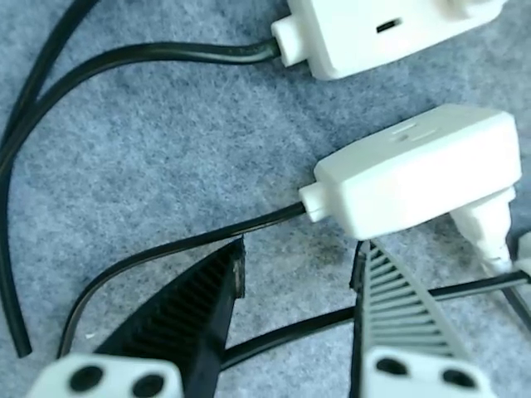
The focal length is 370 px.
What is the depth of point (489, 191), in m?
0.098
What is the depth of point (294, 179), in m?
0.122
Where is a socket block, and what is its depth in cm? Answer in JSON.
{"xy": [423, 170], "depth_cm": 9.5}
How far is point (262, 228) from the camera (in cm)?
12.6
